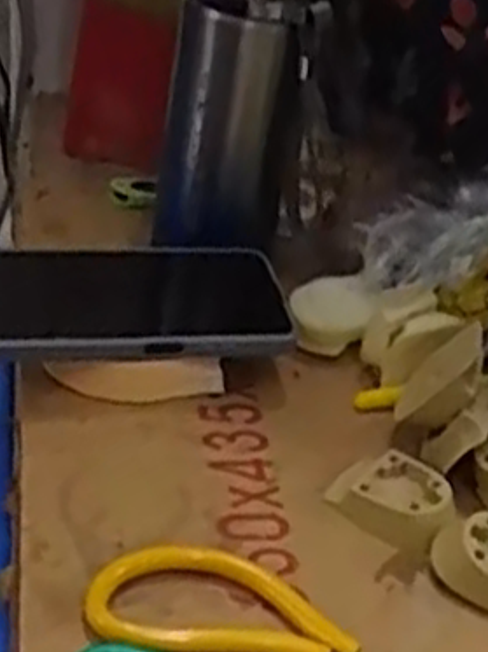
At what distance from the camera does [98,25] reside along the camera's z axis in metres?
0.708

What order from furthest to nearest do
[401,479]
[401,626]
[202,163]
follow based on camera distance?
1. [202,163]
2. [401,479]
3. [401,626]

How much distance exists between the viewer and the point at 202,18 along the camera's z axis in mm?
585

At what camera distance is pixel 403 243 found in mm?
624

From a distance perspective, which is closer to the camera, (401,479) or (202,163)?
(401,479)

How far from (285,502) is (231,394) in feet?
0.236

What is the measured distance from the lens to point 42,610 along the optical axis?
1.524ft

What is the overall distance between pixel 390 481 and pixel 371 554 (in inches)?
1.45

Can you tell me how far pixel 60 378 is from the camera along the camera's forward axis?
1.822 ft

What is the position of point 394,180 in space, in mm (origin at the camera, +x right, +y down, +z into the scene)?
(90, -87, 706)

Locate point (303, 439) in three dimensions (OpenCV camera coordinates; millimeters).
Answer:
(29, 55, 568)

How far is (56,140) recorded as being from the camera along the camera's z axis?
0.768m

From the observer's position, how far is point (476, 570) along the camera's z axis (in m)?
0.484

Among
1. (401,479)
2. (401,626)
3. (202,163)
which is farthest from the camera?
(202,163)

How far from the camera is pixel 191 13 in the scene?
0.590 meters

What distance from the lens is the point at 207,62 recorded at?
0.594 m

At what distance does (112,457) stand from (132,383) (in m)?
0.042

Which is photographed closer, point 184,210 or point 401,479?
point 401,479

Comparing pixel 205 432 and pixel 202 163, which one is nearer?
pixel 205 432

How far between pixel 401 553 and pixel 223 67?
0.838ft

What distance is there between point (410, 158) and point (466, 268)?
0.334 ft

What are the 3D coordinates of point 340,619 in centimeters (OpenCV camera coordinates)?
(3.9, 11.9, 48.0)

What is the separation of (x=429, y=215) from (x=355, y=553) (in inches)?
8.40
